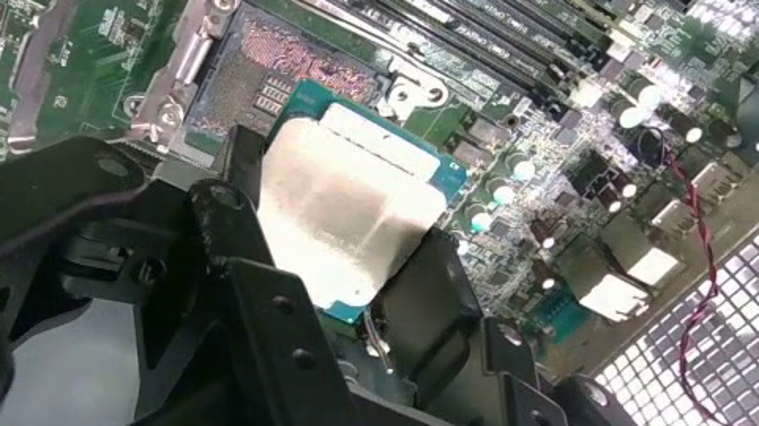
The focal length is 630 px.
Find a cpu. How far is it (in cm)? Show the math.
Position in the image: (341, 205)
Opposite edges: (262, 162), (414, 248)
Span in pixels = √((414 - 262)² + (248 - 162)²) = 175 px
Physical span ≈ 4.3 cm
Distance = focal length · physical span / span in pixels = 630 · 4.3 / 175 = 15.5 cm
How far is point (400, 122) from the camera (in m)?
0.23
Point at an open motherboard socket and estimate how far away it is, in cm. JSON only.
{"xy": [283, 71], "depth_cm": 22.1}
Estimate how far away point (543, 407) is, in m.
0.10
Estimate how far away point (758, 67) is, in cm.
22.1
